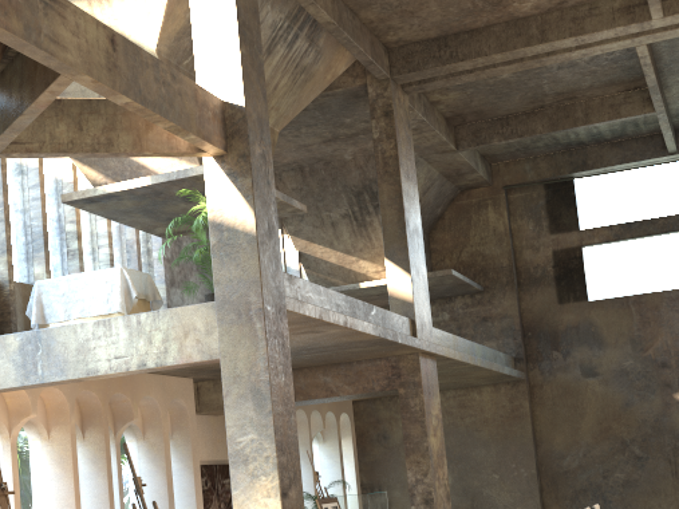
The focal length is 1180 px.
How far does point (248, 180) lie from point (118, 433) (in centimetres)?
678

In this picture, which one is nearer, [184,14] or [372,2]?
[184,14]

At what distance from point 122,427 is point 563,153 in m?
14.9

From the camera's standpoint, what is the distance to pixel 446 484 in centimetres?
2092

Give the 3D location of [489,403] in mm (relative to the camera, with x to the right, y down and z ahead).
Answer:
(3724, 3720, 29185)

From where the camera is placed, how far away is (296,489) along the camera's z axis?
13.7 meters

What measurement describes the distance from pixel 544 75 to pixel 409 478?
875cm

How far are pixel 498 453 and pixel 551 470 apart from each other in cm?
133

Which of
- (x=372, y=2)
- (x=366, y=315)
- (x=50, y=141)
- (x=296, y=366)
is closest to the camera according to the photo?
(x=50, y=141)

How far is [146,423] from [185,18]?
23.2 ft

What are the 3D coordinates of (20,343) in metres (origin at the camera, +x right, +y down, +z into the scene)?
(-4.15, 1.16, 15.16)

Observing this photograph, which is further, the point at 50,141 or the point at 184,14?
the point at 184,14

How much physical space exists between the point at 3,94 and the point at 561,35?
11045mm

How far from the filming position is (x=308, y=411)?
86.8 feet

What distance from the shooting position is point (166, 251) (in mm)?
21998

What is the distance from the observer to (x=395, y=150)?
69.6ft

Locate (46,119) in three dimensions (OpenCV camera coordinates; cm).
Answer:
(-334, -152, 1345)

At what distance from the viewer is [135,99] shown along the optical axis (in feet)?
39.6

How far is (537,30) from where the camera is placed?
68.0 feet

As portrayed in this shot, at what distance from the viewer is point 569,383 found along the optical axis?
28.9 metres

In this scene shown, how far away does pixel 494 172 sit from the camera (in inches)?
1184

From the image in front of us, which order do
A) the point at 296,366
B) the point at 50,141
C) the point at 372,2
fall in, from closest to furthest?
the point at 50,141 < the point at 372,2 < the point at 296,366

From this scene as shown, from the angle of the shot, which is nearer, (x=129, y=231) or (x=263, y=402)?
(x=263, y=402)
